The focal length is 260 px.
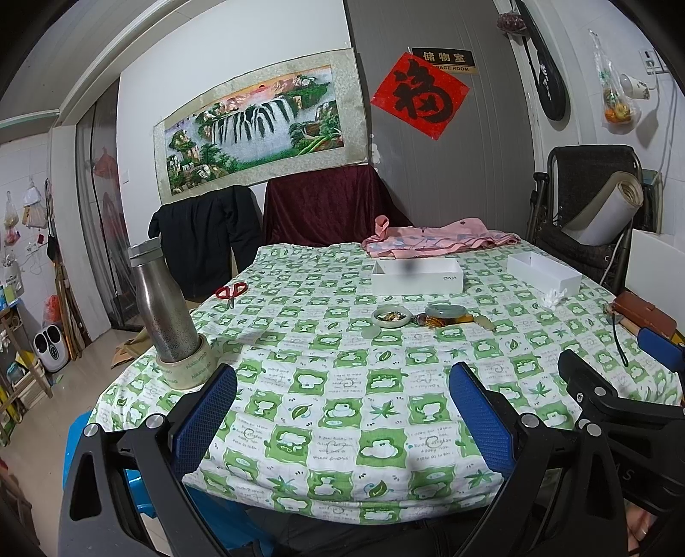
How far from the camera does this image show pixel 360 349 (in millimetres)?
369

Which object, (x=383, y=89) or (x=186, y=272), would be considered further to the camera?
(x=186, y=272)

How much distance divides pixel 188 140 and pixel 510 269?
5.032 feet

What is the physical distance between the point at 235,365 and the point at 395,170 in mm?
998

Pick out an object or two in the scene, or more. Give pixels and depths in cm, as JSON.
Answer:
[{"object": "steel bottle", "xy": [161, 300], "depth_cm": 28.6}, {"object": "tape roll", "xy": [186, 369], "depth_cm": 30.7}]

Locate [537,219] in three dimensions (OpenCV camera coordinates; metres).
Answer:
(0.803, -0.300, 0.848)

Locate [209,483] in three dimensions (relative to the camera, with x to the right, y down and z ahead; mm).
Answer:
(-152, 218, 211)

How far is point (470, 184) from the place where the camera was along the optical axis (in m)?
0.994

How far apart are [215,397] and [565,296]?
589mm

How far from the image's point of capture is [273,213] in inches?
38.18

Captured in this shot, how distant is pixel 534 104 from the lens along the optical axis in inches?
28.45

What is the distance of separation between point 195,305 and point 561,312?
131.9cm

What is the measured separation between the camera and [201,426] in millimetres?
73

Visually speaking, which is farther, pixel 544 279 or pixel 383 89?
pixel 383 89

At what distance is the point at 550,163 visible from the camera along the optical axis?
74.7 cm

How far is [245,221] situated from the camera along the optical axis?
108.3 cm

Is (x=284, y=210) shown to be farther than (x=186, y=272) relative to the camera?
No

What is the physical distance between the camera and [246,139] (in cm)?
102.7
